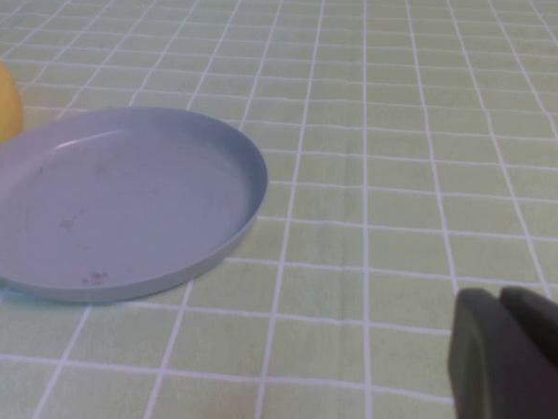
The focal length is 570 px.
1. Find the distance between the grey-blue plate at (123, 204) and the camera.
Approximately 37.5 cm
2. What's the distance to point (140, 27) from the camera position?
Approximately 65.6 cm
3. I'm trying to figure out if point (426, 393) or point (422, 102) is closer to the camera. Which?
Point (426, 393)
